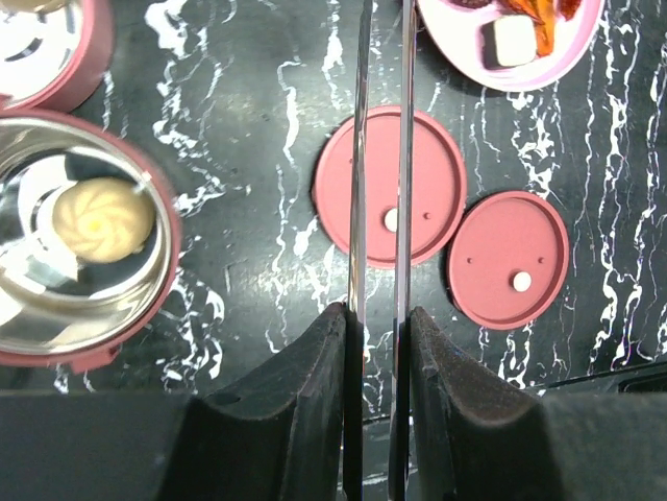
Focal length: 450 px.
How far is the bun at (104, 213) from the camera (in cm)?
31.4
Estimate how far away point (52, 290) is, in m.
0.33
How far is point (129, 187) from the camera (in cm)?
32.6
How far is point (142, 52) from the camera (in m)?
0.33
